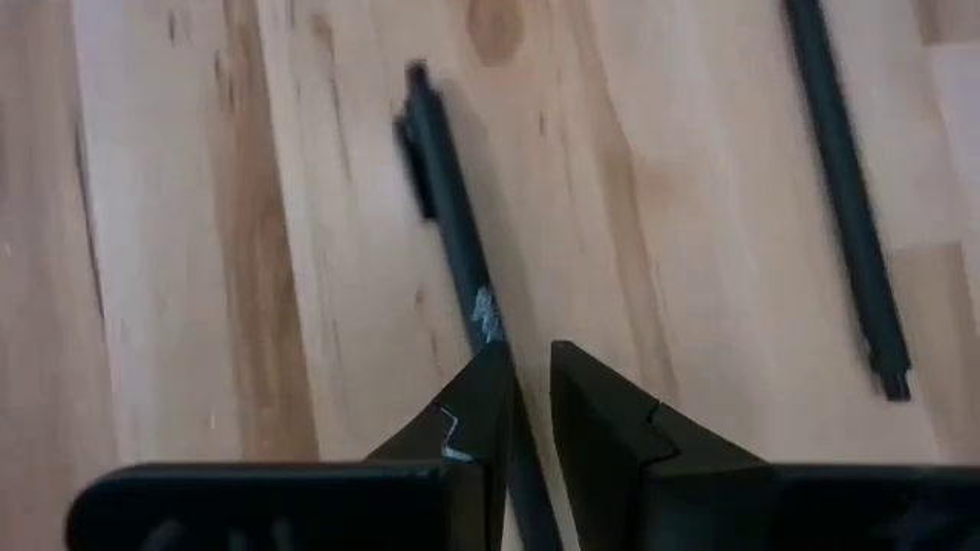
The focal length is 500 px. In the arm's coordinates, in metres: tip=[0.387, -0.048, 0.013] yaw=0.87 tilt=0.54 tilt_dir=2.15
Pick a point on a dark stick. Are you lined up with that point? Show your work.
Dark stick: at (890, 360)
Where the gripper would land: (517, 366)
Error right in the image ≈ 0.116 m
Error up in the image ≈ -0.001 m
Image right, in the arm's axes = (cos(yaw), sin(yaw)) = (cos(0.87), sin(0.87)) = (0.645, 0.764)
Image up, in the arm's axes = (-sin(yaw), cos(yaw)) = (-0.764, 0.645)
Move = error right × image right + error up × image up = 0.116 × (0.645, 0.764) + (-0.001) × (-0.764, 0.645) = (0.076, 0.088) m
Target = tip + move = (0.387, -0.048) + (0.076, 0.088) = (0.463, 0.040) m
Distance to move = √(0.076² + 0.088²) = 0.116 m
Lined up (within 0.02 m)? 0.116 ≥ 0.02, so no
